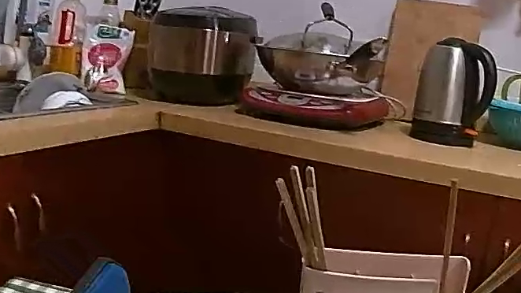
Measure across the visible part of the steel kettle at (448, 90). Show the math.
Actual size ~ 16.7 cm
Edge pixels: (418, 84), (491, 99)
Apparent size = sqrt((491 - 418)**2 + (99 - 84)**2) = 75 px
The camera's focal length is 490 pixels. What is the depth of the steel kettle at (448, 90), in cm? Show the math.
Depth = focal length * actual size / apparent size = 490 * 16.7 / 75 = 109.1 cm
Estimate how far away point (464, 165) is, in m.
0.853
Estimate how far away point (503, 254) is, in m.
0.826
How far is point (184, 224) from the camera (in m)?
1.040
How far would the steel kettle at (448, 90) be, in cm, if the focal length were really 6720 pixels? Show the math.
Depth = focal length * actual size / apparent size = 6720 * 16.7 / 75 = 1496.3 cm
